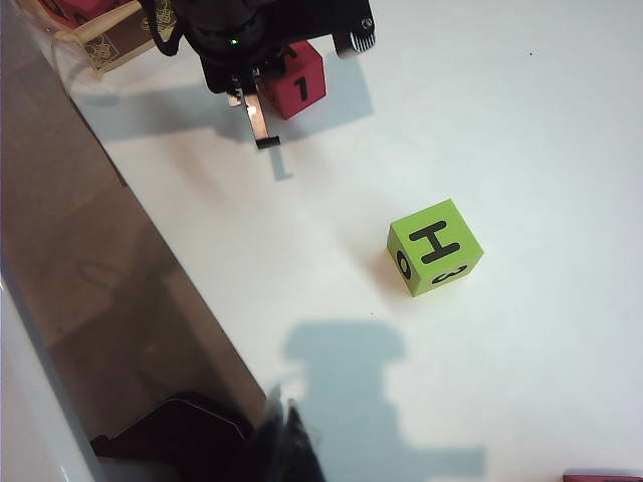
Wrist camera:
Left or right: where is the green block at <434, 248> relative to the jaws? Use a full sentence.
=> To bring the tool in line with the green block at <434, 248>, nudge it right.
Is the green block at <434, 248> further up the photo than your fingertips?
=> Yes.
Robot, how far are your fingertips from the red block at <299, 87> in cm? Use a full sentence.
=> From the fingertips, the distance to the red block at <299, 87> comes to 37.7 cm.
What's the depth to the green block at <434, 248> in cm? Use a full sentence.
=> The depth of the green block at <434, 248> is 33.8 cm.
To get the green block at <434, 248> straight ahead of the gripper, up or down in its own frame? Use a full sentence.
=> In gripper coordinates, pointing straight at the green block at <434, 248> requires the gripper to move down.
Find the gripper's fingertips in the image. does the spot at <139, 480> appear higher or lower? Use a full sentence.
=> In the image, the spot at <139, 480> appears lower than the gripper's fingertips.
